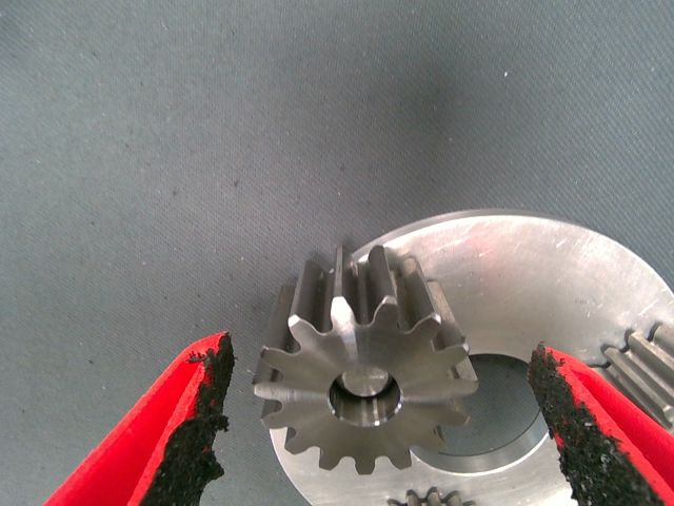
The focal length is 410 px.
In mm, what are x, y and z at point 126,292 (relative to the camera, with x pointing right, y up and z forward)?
(-67, -11, 127)

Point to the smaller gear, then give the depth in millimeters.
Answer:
(362, 385), 95 millimeters

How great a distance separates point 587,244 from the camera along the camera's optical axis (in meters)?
0.11

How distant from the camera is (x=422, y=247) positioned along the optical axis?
116 millimetres

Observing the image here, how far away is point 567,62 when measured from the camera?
0.10 m

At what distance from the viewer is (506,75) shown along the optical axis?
0.10m

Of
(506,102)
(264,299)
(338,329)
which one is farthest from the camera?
(264,299)

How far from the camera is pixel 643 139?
11.1cm

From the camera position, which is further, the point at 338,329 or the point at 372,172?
the point at 372,172

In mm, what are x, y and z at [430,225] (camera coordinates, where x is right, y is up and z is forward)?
(24, 9, 115)

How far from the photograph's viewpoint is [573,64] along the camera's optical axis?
0.10 metres

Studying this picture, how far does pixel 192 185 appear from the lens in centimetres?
11.5

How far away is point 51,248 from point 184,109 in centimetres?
6.0

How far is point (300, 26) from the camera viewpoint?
10.1cm

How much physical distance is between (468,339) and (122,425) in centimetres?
9.4

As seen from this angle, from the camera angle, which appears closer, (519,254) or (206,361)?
(206,361)

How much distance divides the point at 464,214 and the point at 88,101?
10.5 cm

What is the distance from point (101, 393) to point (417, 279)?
0.12 metres
